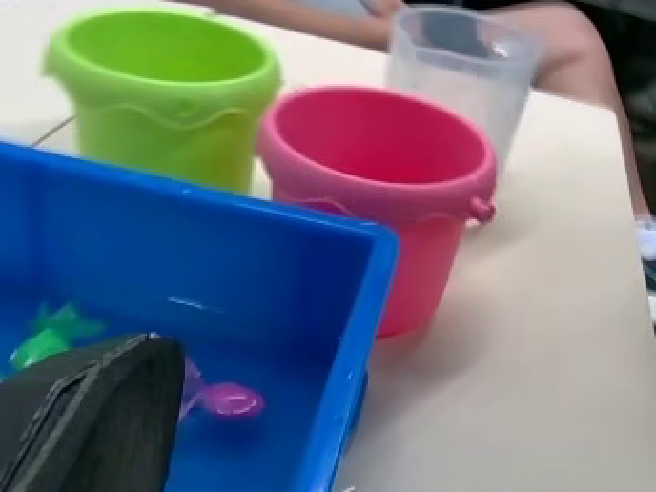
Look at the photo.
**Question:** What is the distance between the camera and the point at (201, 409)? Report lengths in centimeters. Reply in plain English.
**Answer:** Roughly 30.6 centimetres.

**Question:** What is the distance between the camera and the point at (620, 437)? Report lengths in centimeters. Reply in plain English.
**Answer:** Roughly 34.3 centimetres.

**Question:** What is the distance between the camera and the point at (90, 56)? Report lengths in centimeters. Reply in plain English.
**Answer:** Roughly 42.1 centimetres.

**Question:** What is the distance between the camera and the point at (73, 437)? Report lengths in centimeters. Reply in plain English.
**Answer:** Roughly 6.6 centimetres.

